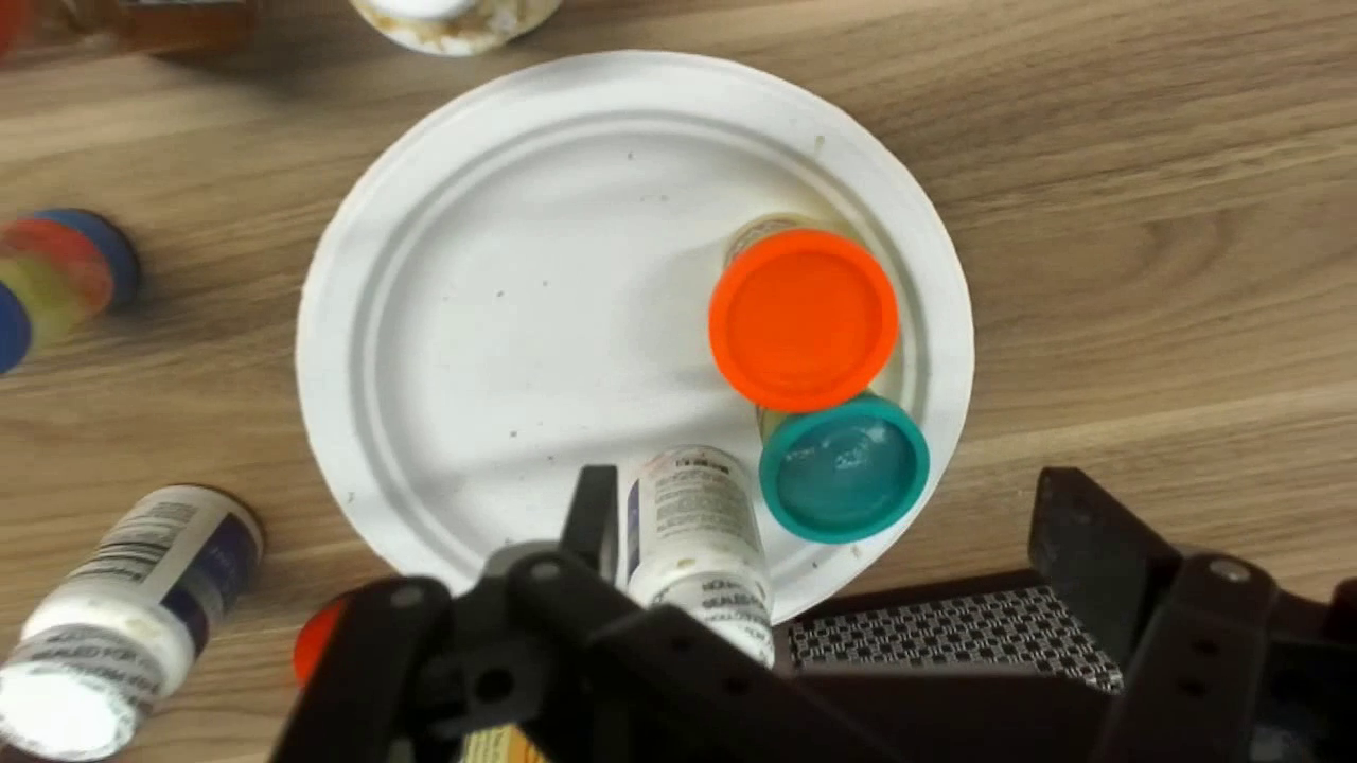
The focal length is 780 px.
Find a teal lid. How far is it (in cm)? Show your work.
Position in the image: (844, 468)
Opposite edges: (764, 494), (927, 448)
Size in the image = √((927 − 764)² + (494 − 448)²) = 169 px
True size ≈ 5.0 cm
Depth = focal length × true size / size in the image = 780 × 5.0 / 169 = 23.1 cm
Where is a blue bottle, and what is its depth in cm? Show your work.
Position in the image: (67, 274)
Opposite edges: (15, 221), (77, 326)
Size in the image = √((77 − 15)² + (326 − 221)²) = 122 px
True size ≈ 3.3 cm
Depth = focal length × true size / size in the image = 780 × 3.3 / 122 = 21.1 cm
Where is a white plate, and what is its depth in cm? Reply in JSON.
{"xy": [498, 339], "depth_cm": 26.0}
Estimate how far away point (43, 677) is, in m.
0.212
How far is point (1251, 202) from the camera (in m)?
0.258
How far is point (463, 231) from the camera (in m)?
0.235
